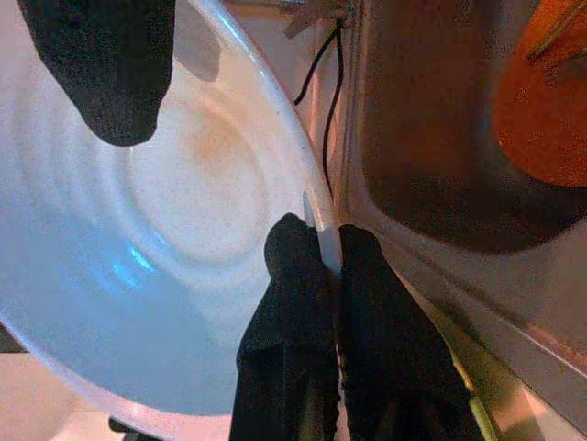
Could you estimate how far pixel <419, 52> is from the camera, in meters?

~0.403 meters

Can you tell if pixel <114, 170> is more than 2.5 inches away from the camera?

yes

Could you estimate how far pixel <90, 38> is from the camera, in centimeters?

~6.7 centimeters

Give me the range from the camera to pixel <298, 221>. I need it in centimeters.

~8.7 centimeters

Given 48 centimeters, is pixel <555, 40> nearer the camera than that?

yes

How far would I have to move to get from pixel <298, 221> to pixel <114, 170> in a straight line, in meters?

~0.105 meters

